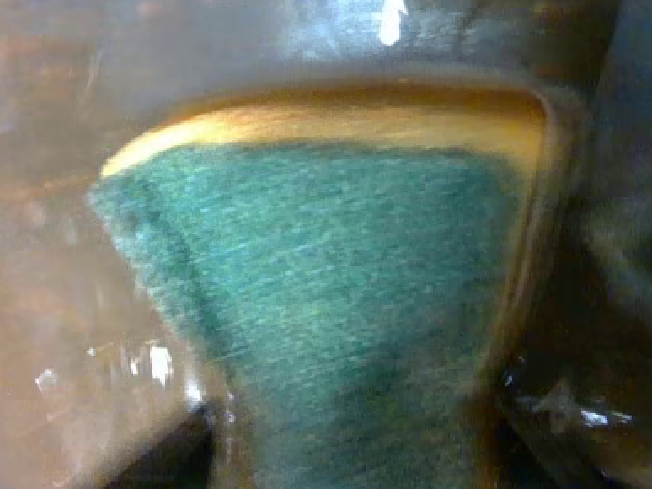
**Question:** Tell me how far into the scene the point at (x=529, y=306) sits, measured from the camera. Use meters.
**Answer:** Approximately 0.087 m

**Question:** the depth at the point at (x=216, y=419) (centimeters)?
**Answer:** Approximately 9.0 cm

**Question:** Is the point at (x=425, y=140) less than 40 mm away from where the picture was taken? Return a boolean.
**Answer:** False

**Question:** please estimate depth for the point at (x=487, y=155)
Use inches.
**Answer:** Approximately 2.9 in

